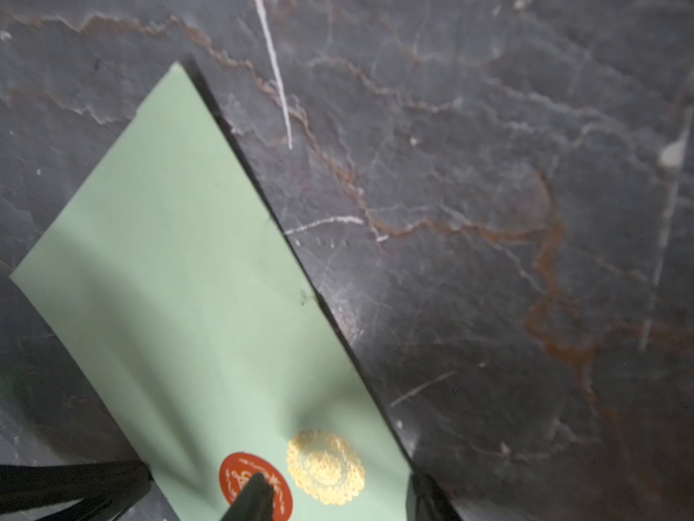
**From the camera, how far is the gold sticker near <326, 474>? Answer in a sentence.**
The gold sticker near <326, 474> appears at a camera distance of 10.5 centimetres.

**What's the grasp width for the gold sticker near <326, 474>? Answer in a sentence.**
The physical width of the gold sticker near <326, 474> comes out to 2.5 centimetres.

